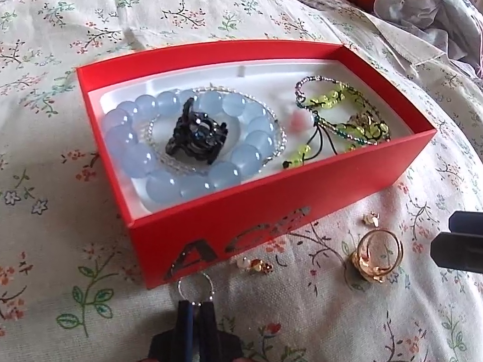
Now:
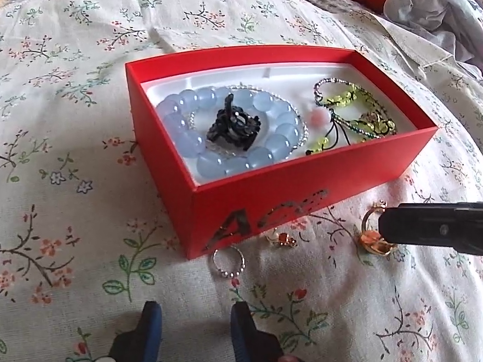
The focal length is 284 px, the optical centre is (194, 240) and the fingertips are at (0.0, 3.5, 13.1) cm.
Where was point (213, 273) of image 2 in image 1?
[177, 306]
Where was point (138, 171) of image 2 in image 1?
[97, 188]
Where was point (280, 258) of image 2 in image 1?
[252, 287]
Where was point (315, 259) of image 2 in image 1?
[292, 287]
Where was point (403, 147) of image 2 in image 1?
[397, 153]
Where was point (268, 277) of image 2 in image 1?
[237, 309]
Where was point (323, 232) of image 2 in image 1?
[304, 254]
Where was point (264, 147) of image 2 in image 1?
[229, 161]
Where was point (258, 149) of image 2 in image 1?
[222, 164]
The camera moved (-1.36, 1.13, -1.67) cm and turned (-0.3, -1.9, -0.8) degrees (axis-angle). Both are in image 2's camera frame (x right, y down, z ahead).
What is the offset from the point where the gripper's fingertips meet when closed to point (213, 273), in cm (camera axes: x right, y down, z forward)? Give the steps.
In image 1: (177, 306)
Lens distortion: small
Corrected for the turn = (177, 306) rotated by (0.3, 1.9, 0.8) degrees = (186, 304)
Shift in y = 304 − 273 = 31 px
Pixels from centre = 304 − 240 = 64 px
Depth = (focal length × move down − pixels from centre × move ahead) / shift = (284 × 1.13 − 64 × (-1.67)) / 31 = (320.92 − (-106.88)) / 31 = 427.8 / 31 = 13.8 cm
Right of the camera = (x − centre x) × depth / focal length = (213 − 194) × 13.8 / 284 = 0.9 cm
Down from the camera = (y − centre y) × depth / focal length = (273 − 240) × 13.8 / 284 = 1.6 cm
Offset = (right, down, depth) − fingertips = (0.9, 1.6, 13.8) − (0.0, 3.5, 13.1) = (0.9, -1.9, 0.7) cm
Is that point where the fingertips would close? maybe
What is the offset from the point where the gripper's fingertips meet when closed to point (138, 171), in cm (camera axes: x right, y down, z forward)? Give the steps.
In image 1: (97, 188)
Lens distortion: too large to triangulate
Depth ≈ 16.0 cm
Right of the camera ≈ -3.3 cm
Down from the camera ≈ -4.1 cm
Offset = (right, down, depth) − fingertips = (-3.3, -4.1, 16.0) − (0.0, 3.5, 13.1) = (-3.3, -7.6, 2.9) cm
Is that point where the fingertips would close? no
